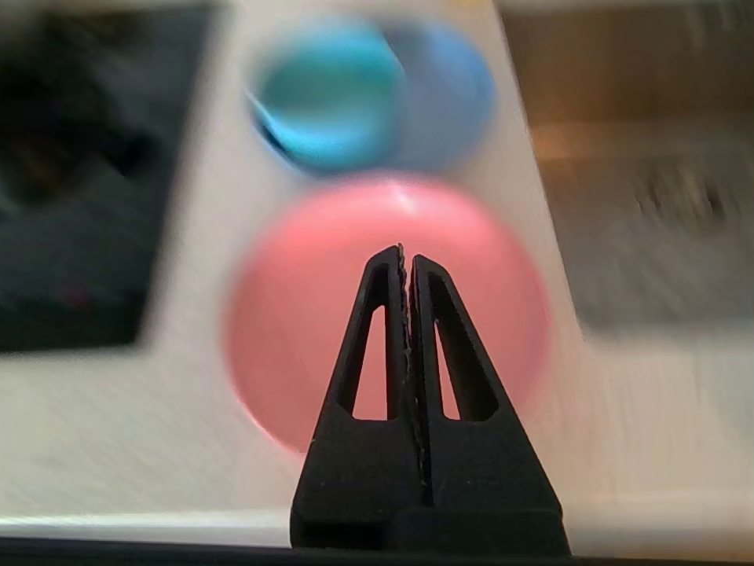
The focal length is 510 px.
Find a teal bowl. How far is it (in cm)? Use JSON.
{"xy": [327, 95], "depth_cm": 44.3}
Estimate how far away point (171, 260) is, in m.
0.391
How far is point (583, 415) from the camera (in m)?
0.308
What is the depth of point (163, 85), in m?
0.497
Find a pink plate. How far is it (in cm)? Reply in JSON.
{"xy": [379, 211], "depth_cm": 37.5}
